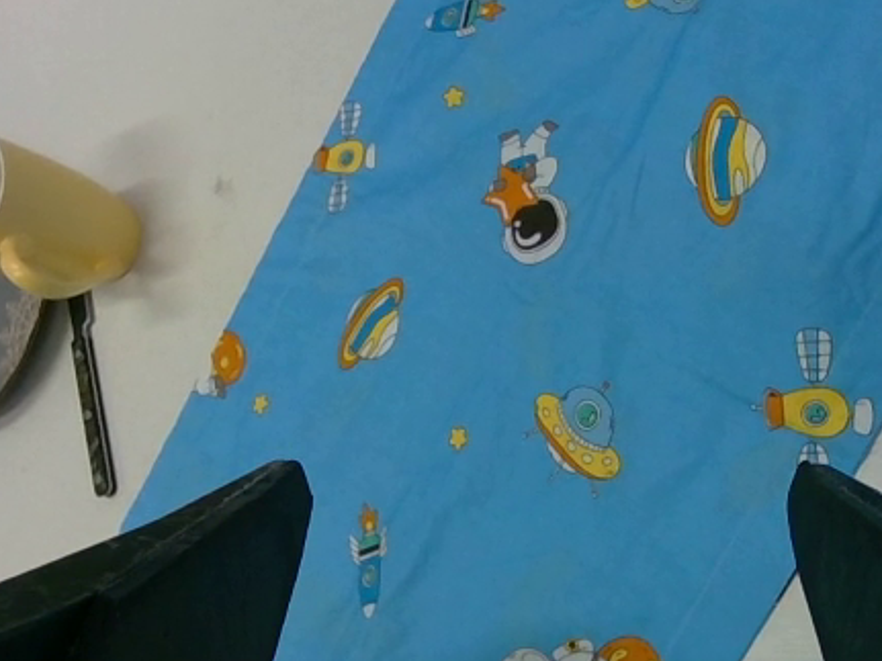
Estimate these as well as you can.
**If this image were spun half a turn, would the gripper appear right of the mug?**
No

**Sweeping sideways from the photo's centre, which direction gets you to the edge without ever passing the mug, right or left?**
Right

